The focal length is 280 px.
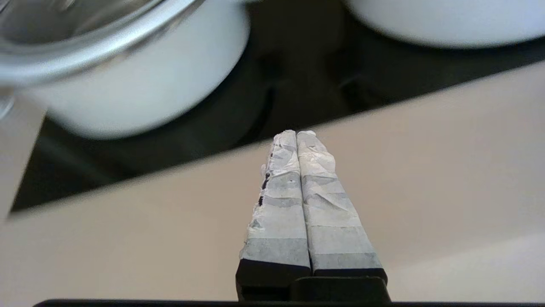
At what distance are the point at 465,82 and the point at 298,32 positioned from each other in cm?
22.6

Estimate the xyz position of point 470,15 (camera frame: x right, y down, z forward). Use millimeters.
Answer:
(205, -147, 284)

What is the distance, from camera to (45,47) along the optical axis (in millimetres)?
276

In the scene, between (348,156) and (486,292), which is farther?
(348,156)

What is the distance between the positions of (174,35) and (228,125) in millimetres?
116

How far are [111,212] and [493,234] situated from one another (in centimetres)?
37.8

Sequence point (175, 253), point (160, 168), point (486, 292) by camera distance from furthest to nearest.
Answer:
point (160, 168) → point (175, 253) → point (486, 292)

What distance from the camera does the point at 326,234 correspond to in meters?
0.084

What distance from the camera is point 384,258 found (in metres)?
0.234

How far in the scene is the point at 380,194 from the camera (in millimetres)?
263

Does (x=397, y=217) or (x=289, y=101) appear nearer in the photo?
(x=397, y=217)

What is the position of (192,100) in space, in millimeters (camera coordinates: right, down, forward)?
(-108, -76, 370)

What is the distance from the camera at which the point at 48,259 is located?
11.78 inches

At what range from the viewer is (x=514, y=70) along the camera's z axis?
297mm

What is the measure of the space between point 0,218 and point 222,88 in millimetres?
320

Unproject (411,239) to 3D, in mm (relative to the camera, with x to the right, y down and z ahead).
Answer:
(119, 71, 237)

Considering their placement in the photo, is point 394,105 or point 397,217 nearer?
point 397,217

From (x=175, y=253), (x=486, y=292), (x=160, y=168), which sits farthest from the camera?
(x=160, y=168)

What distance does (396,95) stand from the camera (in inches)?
12.46

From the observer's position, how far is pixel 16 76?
0.272 m

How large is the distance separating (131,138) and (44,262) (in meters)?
0.166

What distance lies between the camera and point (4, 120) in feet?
1.460

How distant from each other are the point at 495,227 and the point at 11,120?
25.76 inches
